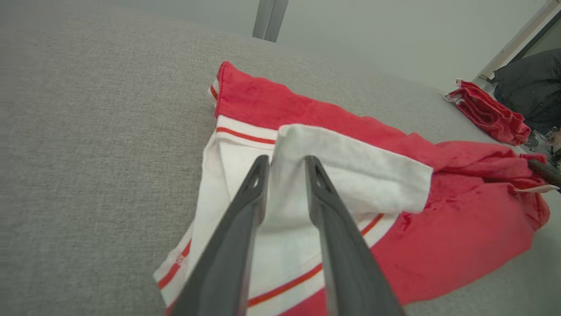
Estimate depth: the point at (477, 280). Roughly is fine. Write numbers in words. Eighteen centimetres
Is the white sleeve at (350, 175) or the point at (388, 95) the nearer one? The white sleeve at (350, 175)
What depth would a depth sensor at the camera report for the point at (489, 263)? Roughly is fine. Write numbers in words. Seventeen centimetres
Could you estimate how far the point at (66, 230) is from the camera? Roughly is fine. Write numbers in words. Eleven centimetres
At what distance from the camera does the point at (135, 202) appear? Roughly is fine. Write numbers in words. Thirteen centimetres
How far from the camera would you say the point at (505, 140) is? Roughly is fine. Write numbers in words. Forty centimetres
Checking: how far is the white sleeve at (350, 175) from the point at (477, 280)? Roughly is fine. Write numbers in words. Seventeen centimetres
